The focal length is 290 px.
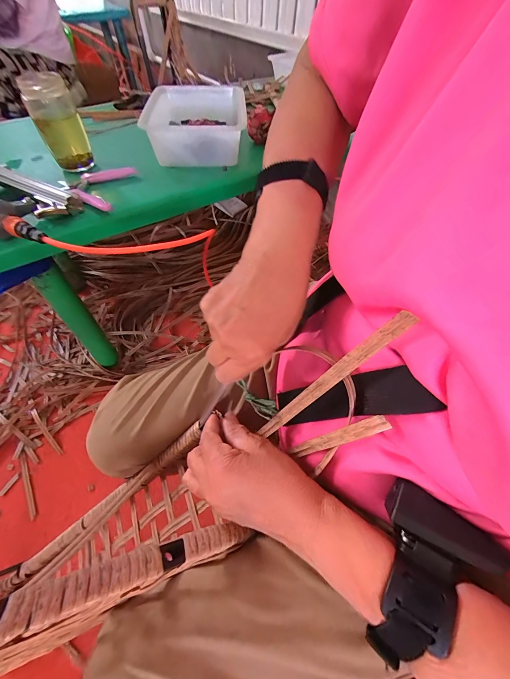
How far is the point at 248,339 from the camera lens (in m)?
0.221

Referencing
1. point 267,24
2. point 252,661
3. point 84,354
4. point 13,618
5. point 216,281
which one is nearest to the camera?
point 13,618

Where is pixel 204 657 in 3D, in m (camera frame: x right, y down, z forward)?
(-0.037, 0.232, 0.209)

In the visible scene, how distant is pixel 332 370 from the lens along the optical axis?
8.62 inches

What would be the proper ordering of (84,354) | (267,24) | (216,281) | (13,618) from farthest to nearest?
(267,24)
(216,281)
(84,354)
(13,618)

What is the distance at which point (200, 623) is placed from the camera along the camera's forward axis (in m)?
0.220

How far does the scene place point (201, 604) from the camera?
22.8 centimetres

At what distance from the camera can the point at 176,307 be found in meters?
1.017

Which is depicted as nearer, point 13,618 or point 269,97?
point 13,618

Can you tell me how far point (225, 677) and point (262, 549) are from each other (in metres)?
0.078

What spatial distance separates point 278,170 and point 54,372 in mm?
879

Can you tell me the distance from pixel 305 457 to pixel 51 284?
0.614 m

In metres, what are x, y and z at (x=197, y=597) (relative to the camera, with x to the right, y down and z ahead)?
(-0.047, 0.210, 0.233)

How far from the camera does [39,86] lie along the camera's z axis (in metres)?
0.473

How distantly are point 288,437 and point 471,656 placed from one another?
0.572ft

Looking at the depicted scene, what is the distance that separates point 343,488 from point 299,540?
5.5cm

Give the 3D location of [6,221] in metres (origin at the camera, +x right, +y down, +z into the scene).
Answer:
(-0.350, -0.167, 0.404)

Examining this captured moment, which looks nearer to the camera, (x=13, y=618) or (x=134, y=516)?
(x=13, y=618)

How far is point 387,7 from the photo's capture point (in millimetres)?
183

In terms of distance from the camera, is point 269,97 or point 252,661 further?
point 269,97

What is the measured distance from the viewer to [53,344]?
0.921 meters

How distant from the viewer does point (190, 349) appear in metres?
0.897
